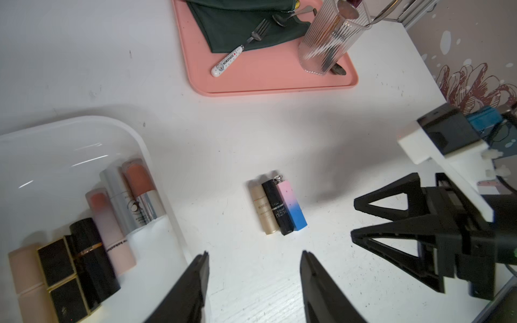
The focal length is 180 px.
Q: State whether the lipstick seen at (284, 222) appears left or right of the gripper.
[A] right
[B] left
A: [A]
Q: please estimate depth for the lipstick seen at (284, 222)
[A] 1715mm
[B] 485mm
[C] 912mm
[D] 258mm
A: [D]
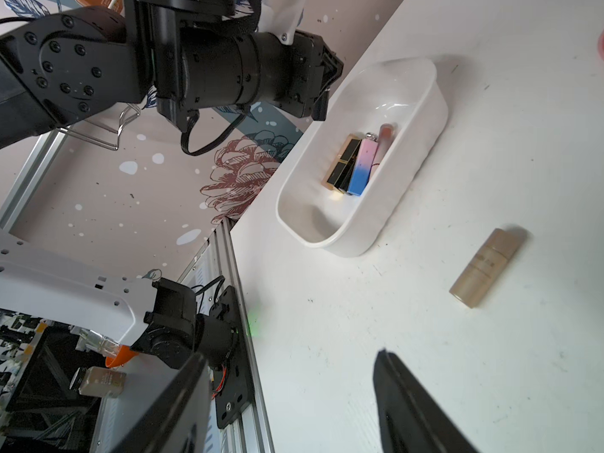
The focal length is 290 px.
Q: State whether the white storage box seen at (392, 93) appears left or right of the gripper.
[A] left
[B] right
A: [B]
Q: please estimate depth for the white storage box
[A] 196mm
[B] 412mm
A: [B]
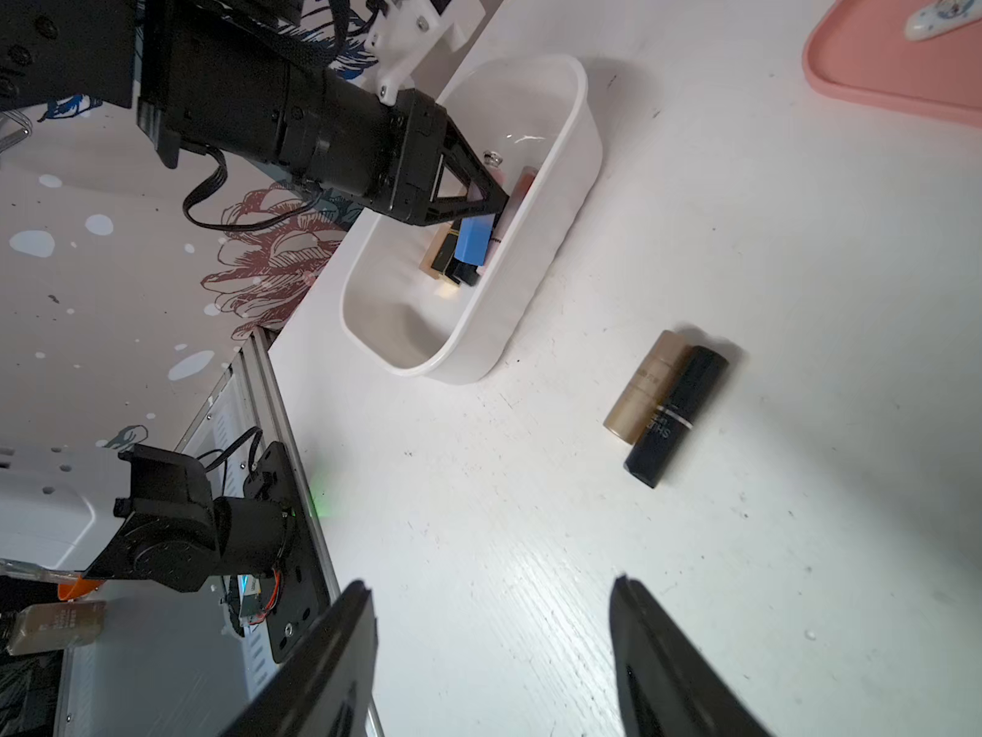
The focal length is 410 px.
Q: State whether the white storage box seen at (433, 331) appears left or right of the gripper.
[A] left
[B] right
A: [A]
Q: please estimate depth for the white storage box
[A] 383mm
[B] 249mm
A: [A]
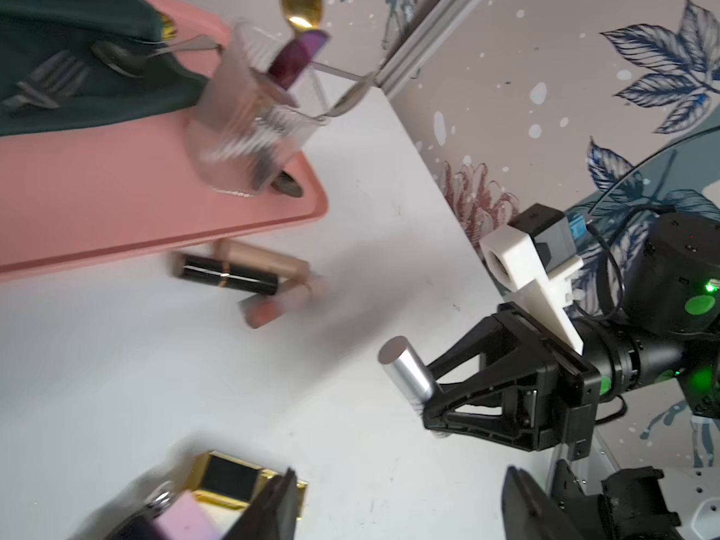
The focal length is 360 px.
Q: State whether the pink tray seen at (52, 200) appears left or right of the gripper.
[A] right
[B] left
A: [B]
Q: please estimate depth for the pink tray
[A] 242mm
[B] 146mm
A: [A]
